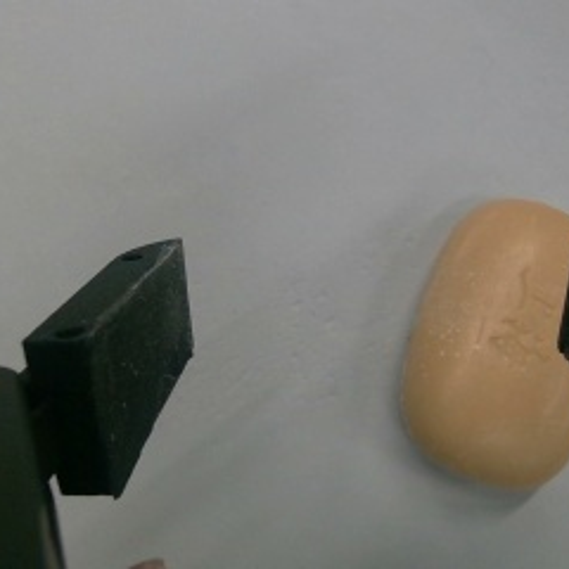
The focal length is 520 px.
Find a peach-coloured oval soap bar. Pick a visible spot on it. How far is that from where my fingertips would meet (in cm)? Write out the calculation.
Where the fingertips would meet: pixel (366, 262), depth ≈ 10.8 cm
Peach-coloured oval soap bar: pixel (499, 399), depth ≈ 14.3 cm
Forward = object depth - fingertip depth = 14.3 - 10.8 = 3.5 cm
Right of the fingertips ≈ 3.9 cm
Down from the fingertips ≈ 3.7 cm
Total distance = √(forward² + right² + down²) = √(3.5² + 3.9² + 3.7²) = 6.4 cm
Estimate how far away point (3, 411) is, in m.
0.07
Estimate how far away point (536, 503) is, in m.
0.16
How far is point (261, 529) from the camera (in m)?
0.15
